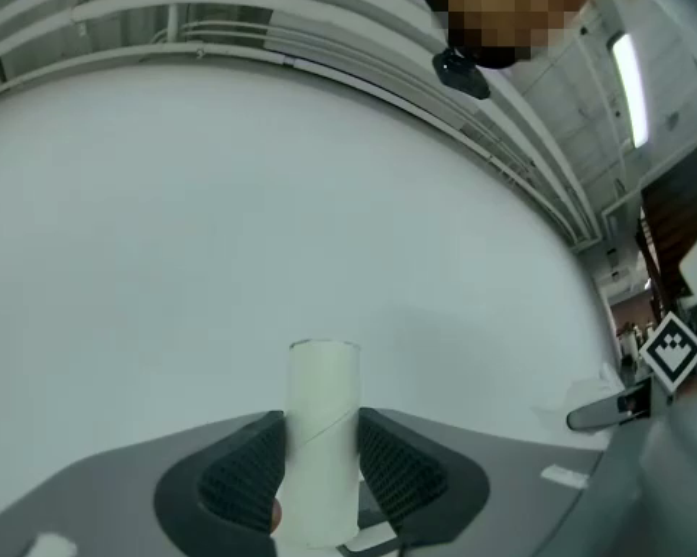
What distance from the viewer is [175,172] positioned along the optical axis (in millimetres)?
363

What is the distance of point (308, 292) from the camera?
0.37 meters

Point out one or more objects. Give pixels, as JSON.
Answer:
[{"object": "bare pale cardboard tube", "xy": [324, 436]}]

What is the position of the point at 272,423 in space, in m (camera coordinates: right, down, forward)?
(-0.035, 0.069, 0.086)

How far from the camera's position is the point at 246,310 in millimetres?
313

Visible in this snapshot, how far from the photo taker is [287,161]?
51.7 cm

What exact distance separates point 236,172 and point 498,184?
1618 mm

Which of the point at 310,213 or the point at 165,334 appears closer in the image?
the point at 165,334

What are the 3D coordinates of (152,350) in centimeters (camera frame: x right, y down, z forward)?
(-27.4, 9.5, 22.4)

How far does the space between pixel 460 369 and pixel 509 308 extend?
0.39 metres

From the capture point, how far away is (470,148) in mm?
1257

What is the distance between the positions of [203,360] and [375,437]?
27.5 cm

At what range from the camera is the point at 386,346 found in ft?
1.29

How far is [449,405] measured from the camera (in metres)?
0.39

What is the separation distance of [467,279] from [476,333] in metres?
0.17

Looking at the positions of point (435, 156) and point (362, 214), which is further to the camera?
point (435, 156)

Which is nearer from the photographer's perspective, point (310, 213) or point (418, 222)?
point (310, 213)

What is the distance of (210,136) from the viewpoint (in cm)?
45.2
